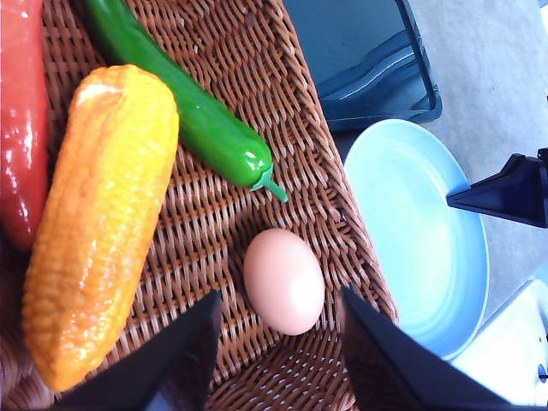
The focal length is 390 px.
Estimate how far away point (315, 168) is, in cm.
23.3
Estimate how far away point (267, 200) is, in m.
0.25
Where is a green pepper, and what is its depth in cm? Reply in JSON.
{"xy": [225, 143], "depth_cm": 21.2}
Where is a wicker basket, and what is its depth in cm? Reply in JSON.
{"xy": [238, 47], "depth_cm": 24.4}
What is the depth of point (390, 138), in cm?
37.0
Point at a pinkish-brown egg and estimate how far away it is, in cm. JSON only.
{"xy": [282, 273], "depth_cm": 20.9}
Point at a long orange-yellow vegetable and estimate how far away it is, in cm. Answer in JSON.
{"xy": [115, 163], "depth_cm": 16.0}
